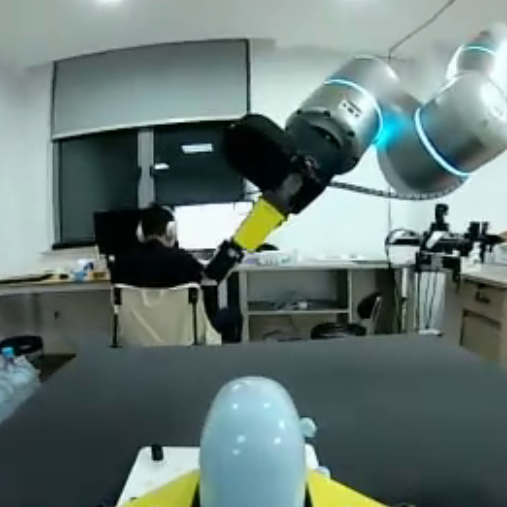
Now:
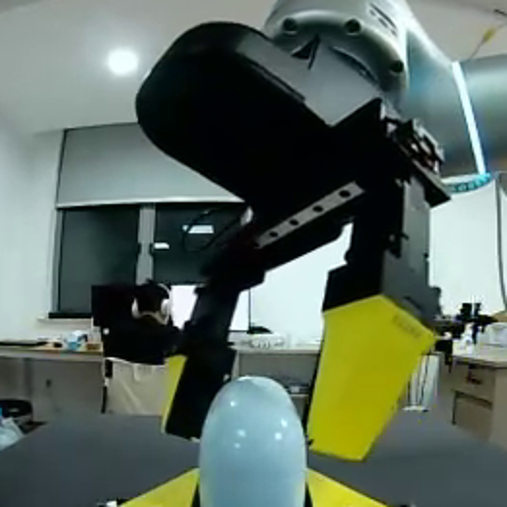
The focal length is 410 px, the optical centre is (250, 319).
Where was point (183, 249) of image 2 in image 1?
[183, 168]
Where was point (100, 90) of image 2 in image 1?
[88, 20]
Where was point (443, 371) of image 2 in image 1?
[451, 289]
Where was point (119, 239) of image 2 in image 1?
[119, 164]
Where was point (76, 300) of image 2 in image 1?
[79, 228]
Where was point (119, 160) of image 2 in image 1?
[113, 85]
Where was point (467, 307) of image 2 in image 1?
[474, 226]
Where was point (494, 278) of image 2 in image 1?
[500, 197]
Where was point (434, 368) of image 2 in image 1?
[441, 285]
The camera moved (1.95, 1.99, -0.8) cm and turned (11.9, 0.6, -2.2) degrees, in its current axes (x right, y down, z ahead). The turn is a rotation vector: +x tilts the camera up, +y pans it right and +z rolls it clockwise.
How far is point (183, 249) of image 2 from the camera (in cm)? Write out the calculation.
Match in image 1: (183, 168)
Lens distortion: too large to triangulate
Depth by eye ≈ 299.0 cm
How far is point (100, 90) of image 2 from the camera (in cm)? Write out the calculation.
Match in image 1: (88, 20)
Lens distortion: too large to triangulate
Depth by eye ≈ 233.7 cm
